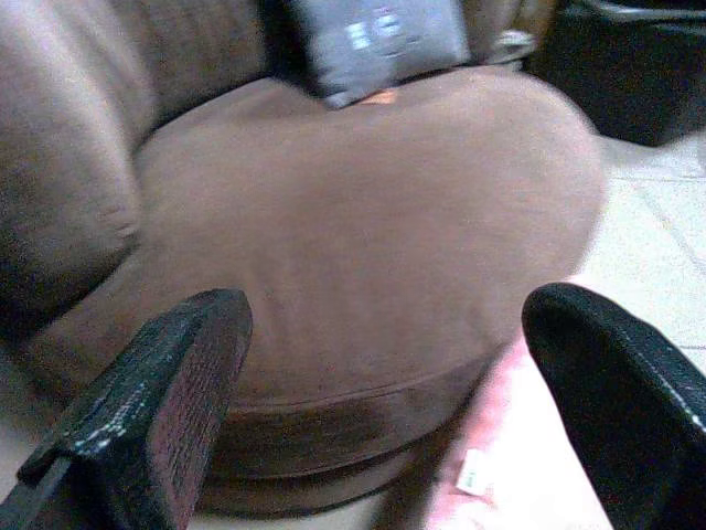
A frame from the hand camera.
Suppose a robot must pull the small white tag located at (474,477), not push it, so it ends up further off-centre in the image. Which side of the small white tag located at (474,477) should the gripper hold, left or right?
Answer: Right
Compared with the spot now at the image centre, does the small white tag located at (474,477) slip out of the picture earlier or later when the camera turns right?
Answer: Later
